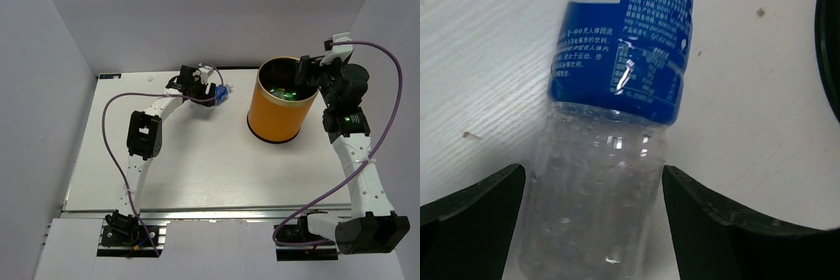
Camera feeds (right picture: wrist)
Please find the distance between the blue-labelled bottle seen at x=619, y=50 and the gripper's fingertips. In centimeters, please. Distance is 7 cm.
